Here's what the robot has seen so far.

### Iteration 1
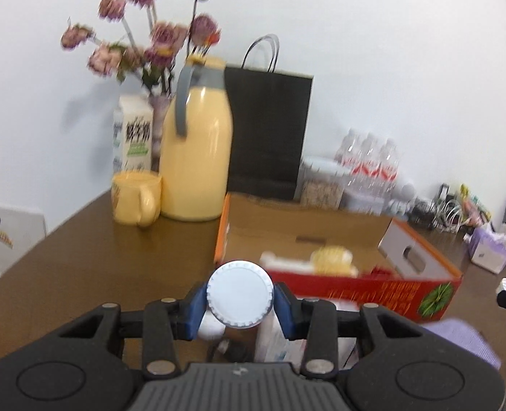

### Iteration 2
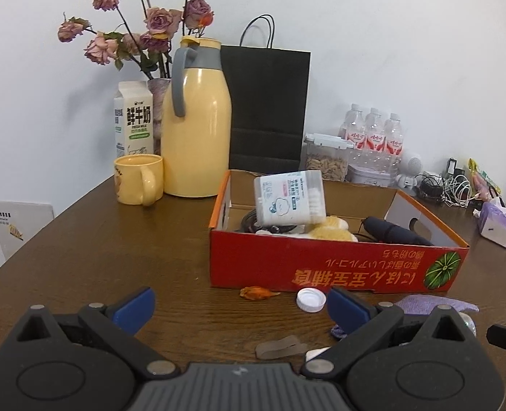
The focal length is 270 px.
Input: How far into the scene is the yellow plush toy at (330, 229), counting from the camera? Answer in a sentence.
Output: The scene depth at the yellow plush toy at (330, 229) is 30.7 cm.
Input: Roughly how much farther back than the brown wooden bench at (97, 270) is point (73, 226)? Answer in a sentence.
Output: With the brown wooden bench at (97, 270) set to zero depth, point (73, 226) sits at 9.1 cm.
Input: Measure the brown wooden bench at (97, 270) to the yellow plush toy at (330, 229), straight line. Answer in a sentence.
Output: From the brown wooden bench at (97, 270) to the yellow plush toy at (330, 229) it is 28.4 cm.
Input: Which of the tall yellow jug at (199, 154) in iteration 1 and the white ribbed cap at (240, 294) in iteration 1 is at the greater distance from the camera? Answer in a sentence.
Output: When the tall yellow jug at (199, 154) in iteration 1 and the white ribbed cap at (240, 294) in iteration 1 are compared by camera distance, the farther is the tall yellow jug.
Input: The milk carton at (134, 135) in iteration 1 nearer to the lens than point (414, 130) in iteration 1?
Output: yes
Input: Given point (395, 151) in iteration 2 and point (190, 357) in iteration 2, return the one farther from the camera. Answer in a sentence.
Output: Of point (395, 151) in iteration 2 and point (190, 357) in iteration 2, the camera is farther from point (395, 151) in iteration 2.
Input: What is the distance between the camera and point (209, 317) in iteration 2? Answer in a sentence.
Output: Point (209, 317) in iteration 2 appears at a camera distance of 24.0 cm.
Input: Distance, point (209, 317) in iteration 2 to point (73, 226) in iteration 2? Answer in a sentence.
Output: The 3D distance between point (209, 317) in iteration 2 and point (73, 226) in iteration 2 comes to 29.6 cm.
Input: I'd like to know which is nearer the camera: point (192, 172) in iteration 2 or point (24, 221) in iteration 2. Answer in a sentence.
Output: Of point (192, 172) in iteration 2 and point (24, 221) in iteration 2, the camera is closer to point (192, 172) in iteration 2.
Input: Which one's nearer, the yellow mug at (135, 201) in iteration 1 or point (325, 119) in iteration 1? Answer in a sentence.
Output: In the comparison between the yellow mug at (135, 201) in iteration 1 and point (325, 119) in iteration 1, the closer to the camera is the yellow mug at (135, 201) in iteration 1.
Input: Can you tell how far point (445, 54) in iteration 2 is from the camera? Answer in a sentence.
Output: Looking through the camera, point (445, 54) in iteration 2 is about 62.2 cm away.
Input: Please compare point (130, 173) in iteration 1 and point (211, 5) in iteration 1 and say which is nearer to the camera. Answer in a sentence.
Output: Of point (130, 173) in iteration 1 and point (211, 5) in iteration 1, the shallower in depth is point (130, 173) in iteration 1.
